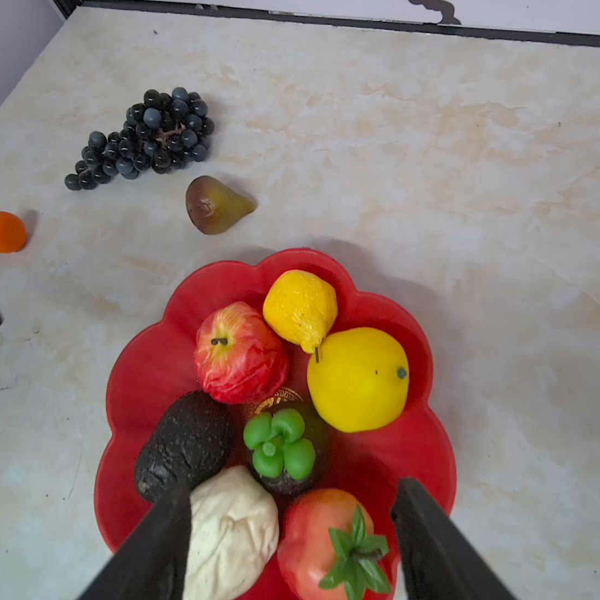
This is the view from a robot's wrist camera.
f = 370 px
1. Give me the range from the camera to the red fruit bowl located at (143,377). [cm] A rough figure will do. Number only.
30
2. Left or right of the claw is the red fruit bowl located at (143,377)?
left
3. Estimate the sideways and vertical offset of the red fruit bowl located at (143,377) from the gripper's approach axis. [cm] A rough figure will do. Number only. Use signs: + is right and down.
[-13, 11]
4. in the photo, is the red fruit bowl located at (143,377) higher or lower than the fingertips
higher
